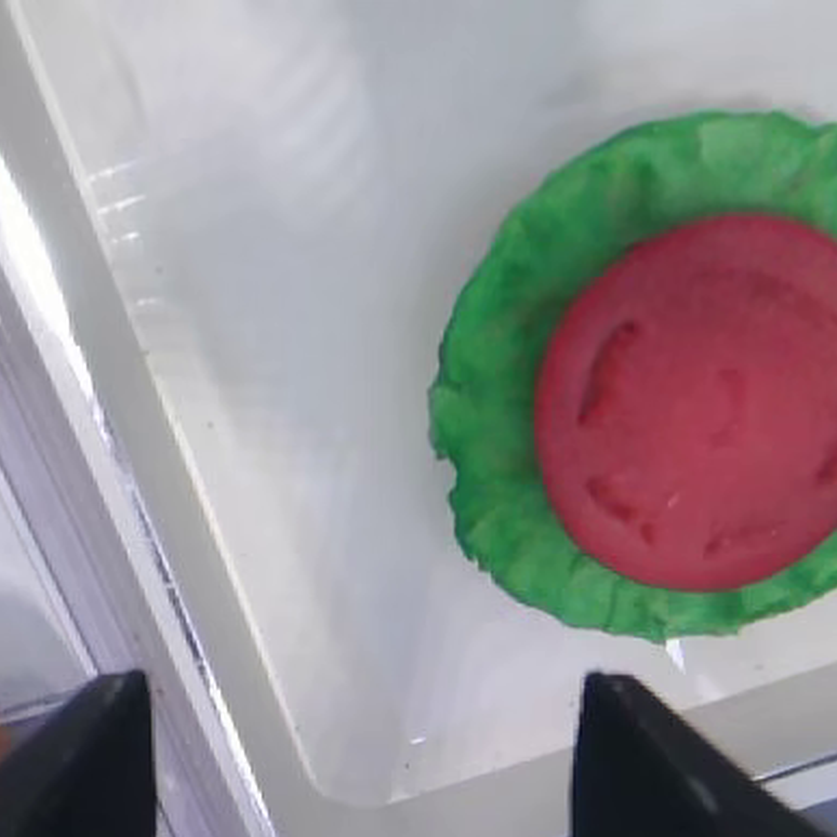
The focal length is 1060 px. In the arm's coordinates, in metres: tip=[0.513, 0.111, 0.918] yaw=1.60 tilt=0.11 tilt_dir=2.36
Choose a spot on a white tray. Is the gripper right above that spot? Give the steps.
White tray: pixel (282, 182)
Going straight down, the gripper lands at: (311, 422)
Error right in the image ~ -0.005 m
Error up in the image ~ 0.055 m
Image right, in the arm's axes = (cos(yaw), sin(yaw)) = (cos(1.60), sin(1.60)) = (-0.029, 1.000)
Image up, in the arm's axes = (-sin(yaw), cos(yaw)) = (-1.000, -0.029)
Move = error right * image right + error up * image up = -0.005 * (-0.029, 1.000) + 0.055 * (-1.000, -0.029) = (-0.055, -0.007) m
Goal = tip + move = (0.513, 0.111) + (-0.055, -0.007) = (0.458, 0.104) m
Length of the move = sqrt((-0.055)**2 + (-0.007)**2) = 0.055 m
Lined up (within 0.02 m)? 0.055 >= 0.02, so no
